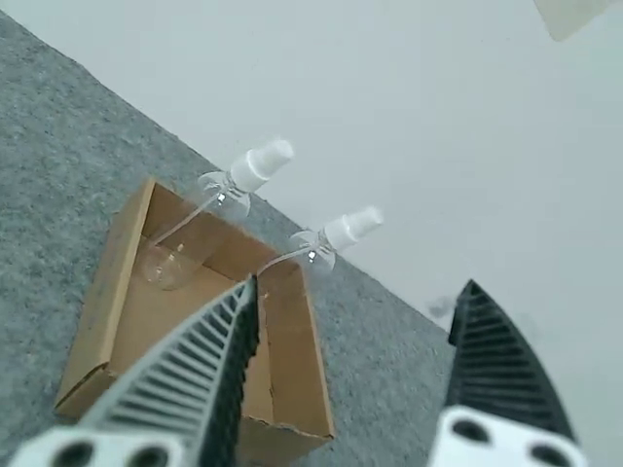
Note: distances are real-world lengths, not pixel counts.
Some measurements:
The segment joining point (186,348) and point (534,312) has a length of 26.4 inches.
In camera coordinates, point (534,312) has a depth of 25.8 inches.
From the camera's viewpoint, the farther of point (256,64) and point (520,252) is point (520,252).
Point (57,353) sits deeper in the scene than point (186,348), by 6.7 inches.
